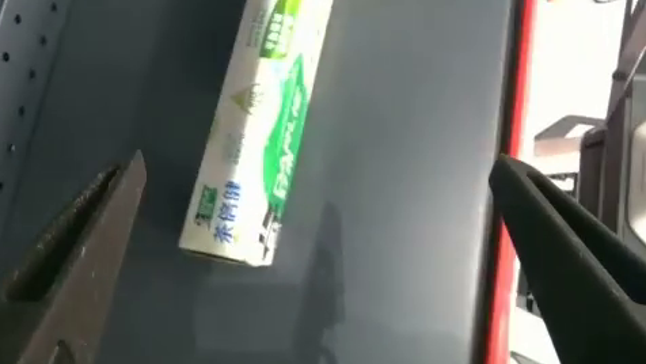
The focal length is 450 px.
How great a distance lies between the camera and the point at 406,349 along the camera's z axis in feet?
0.774

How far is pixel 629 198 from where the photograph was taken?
43.4 centimetres

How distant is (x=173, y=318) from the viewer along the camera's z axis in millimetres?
239

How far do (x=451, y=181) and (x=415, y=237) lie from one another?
0.038 meters

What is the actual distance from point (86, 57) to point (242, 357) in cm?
21.1

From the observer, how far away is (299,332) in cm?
23.7

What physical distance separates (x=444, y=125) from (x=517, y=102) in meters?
0.045

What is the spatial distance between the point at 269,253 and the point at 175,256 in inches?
2.30

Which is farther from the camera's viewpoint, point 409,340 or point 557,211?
point 409,340

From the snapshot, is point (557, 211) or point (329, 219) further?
point (329, 219)

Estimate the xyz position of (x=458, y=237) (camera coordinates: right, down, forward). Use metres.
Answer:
(0.074, 0.030, 0.251)

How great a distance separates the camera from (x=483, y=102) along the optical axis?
26.9 centimetres

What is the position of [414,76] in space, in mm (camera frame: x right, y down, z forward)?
(54, -62, 271)

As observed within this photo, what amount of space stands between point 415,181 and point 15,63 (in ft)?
0.806

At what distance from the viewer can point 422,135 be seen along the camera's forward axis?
0.264 meters

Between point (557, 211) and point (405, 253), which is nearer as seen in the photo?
point (557, 211)

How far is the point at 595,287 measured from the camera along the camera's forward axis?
0.288 feet

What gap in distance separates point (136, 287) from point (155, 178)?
64mm

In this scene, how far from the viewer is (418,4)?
281mm

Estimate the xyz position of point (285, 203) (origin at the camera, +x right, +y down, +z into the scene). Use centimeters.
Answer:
(-2.2, 1.2, 25.3)

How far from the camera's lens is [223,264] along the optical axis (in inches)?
9.67
